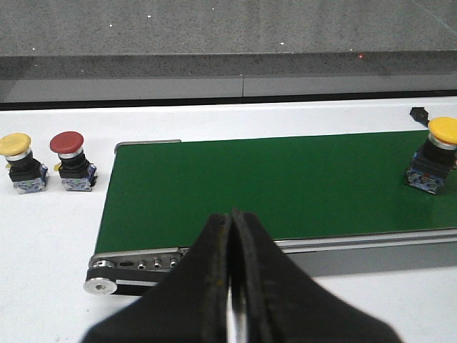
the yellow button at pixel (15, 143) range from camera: 41.7 cm.
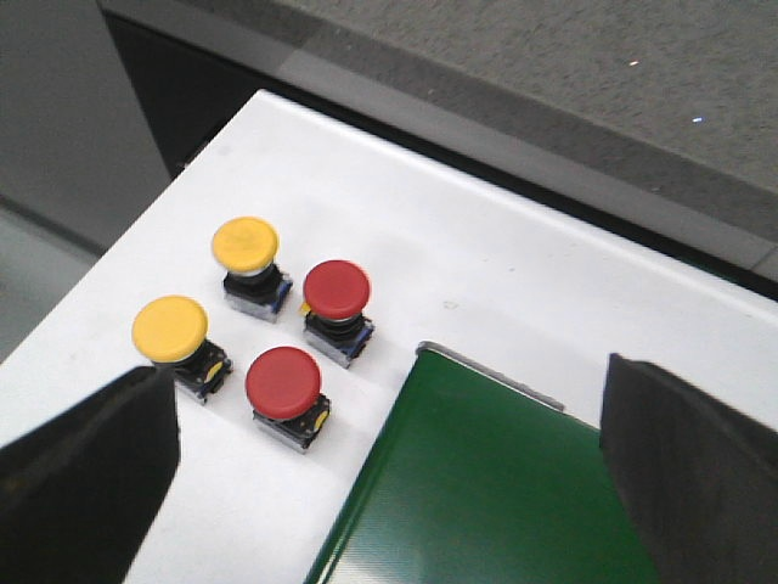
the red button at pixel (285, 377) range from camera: 30.5 cm.
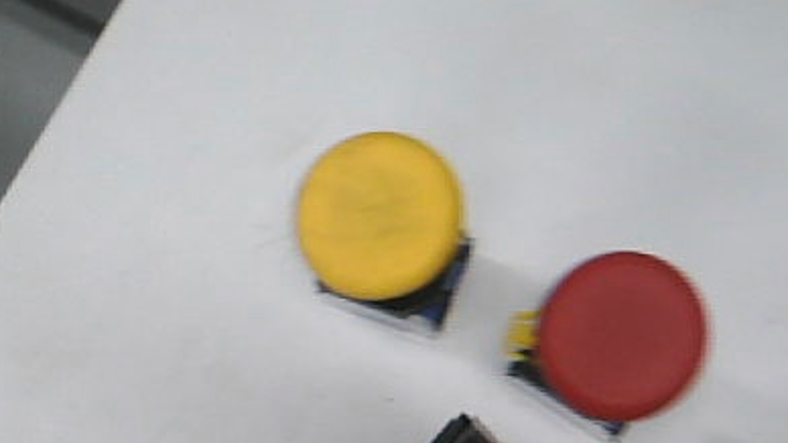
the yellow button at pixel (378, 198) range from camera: 21.8 cm.
